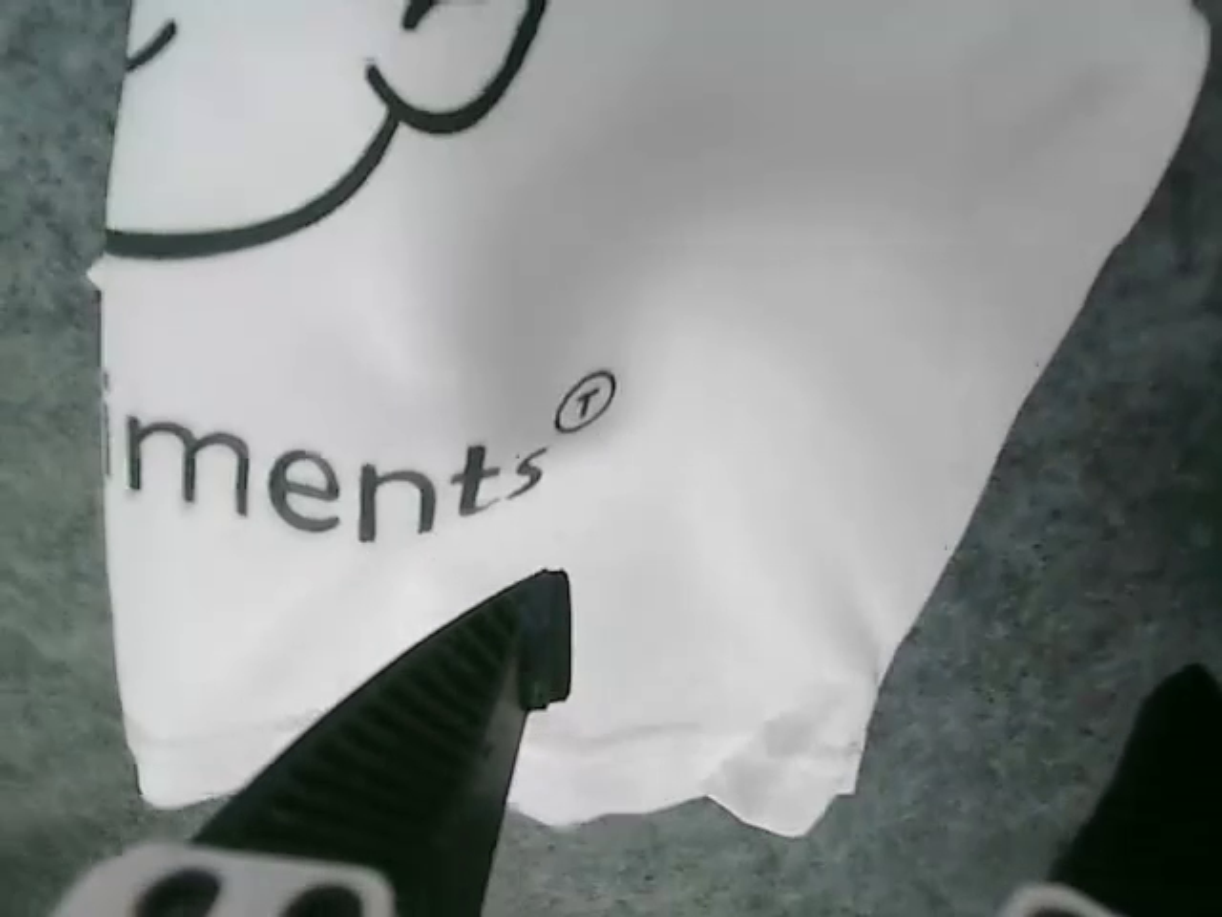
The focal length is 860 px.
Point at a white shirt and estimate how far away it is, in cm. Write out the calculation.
Pixel: (575, 287)
Endpoints: (104, 418), (1014, 418)
Apparent size = 1014 - 104 = 910 px
Physical size ≈ 17.2 cm
Depth = focal length · physical size / apparent size = 860 · 17.2 / 910 = 16.3 cm
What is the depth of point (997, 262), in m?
0.151
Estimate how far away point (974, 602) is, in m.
0.183
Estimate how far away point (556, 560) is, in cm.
17.8
